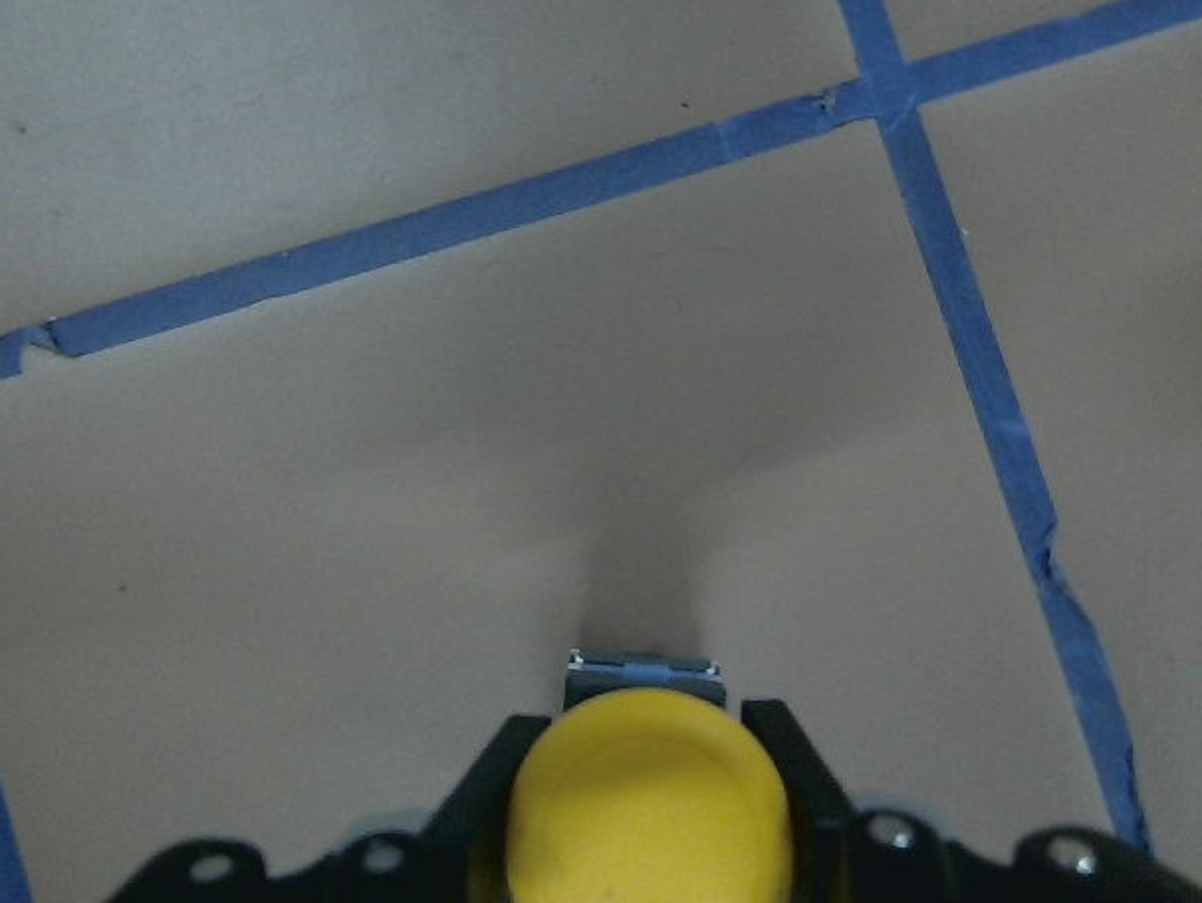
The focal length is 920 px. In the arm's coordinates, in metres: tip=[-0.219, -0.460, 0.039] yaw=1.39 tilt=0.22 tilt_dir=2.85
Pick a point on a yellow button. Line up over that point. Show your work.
Yellow button: at (649, 794)
Spot straight below the gripper: (639, 759)
Offset right in the picture ~ 0.000 m
Offset up in the picture ~ 0.002 m
Picture right, in the arm's axes = (cos(yaw), sin(yaw)) = (cos(1.39), sin(1.39)) = (0.180, 0.984)
Picture up, in the arm's axes = (-sin(yaw), cos(yaw)) = (-0.984, 0.180)
Move = offset right * picture right + offset up * picture up = 0.000 * (0.180, 0.984) + 0.002 * (-0.984, 0.180) = (-0.002, 0.000) m
Target = tip + move = (-0.219, -0.460) + (-0.002, 0.000) = (-0.221, -0.460) m
Length of the move = sqrt((-0.002)**2 + 0.000**2) = 0.002 m
Lined up before the move (within 0.02 m)? 0.002 < 0.02, so yes
